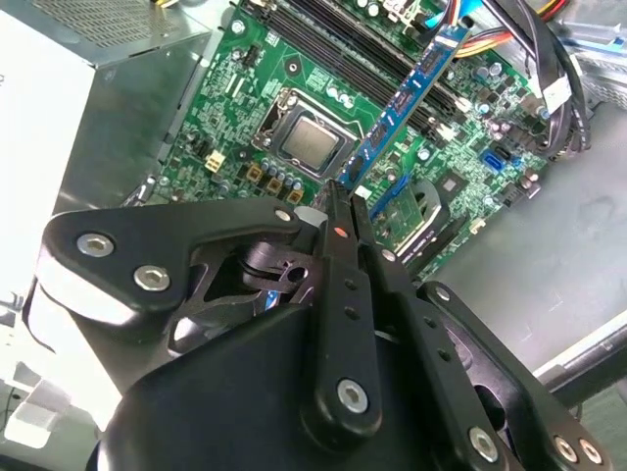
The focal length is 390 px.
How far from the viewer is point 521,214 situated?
0.949ft

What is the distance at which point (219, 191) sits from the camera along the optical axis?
0.314 metres

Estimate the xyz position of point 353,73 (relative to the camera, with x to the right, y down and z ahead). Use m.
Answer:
(0.027, -0.107, 0.260)

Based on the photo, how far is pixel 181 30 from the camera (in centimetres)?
22.5

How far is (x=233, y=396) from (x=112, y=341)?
0.026 metres

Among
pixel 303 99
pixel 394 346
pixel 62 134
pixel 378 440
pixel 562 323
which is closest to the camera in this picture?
pixel 378 440

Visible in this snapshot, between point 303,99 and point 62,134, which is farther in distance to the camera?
point 303,99

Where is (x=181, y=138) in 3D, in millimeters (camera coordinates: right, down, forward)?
(-99, -71, 293)

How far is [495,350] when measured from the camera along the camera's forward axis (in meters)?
0.106

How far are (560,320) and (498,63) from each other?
16.7cm

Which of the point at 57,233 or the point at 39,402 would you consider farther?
the point at 39,402

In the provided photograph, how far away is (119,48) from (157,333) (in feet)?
0.451

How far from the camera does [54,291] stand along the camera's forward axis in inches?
2.78

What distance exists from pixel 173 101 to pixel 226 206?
7.68 inches

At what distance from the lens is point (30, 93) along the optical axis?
0.461 feet

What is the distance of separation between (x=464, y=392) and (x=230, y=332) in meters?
0.049

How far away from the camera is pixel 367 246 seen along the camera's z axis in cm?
13.9

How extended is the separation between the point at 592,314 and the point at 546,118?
134mm

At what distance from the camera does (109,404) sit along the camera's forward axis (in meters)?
0.067

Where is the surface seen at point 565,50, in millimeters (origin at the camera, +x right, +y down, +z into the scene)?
(131, -94, 199)

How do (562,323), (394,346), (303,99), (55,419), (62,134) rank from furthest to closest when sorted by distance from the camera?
(55,419) → (303,99) → (562,323) → (62,134) → (394,346)

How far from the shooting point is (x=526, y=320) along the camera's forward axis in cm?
24.1

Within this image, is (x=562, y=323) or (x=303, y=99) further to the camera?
(x=303, y=99)
